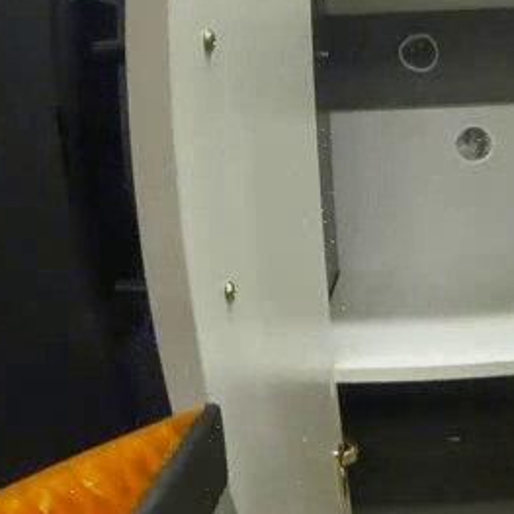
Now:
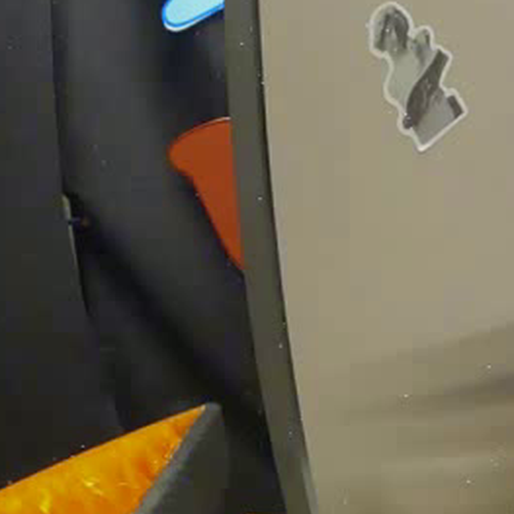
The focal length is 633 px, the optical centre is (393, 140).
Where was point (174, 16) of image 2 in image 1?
out of view
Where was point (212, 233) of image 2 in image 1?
hidden
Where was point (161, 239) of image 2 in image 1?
hidden
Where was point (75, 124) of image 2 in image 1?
[65, 53]
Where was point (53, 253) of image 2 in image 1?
[43, 171]
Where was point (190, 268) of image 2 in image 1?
hidden
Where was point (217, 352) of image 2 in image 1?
hidden
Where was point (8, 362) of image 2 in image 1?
[0, 272]
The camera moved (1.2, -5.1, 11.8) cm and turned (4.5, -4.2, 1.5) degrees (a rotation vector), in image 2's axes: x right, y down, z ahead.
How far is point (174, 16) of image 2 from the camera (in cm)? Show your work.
In image 1: out of view, so can't triangulate
Depth: about 99.6 cm
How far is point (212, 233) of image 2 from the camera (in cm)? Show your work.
In image 1: hidden, so can't triangulate
Depth: about 101.7 cm
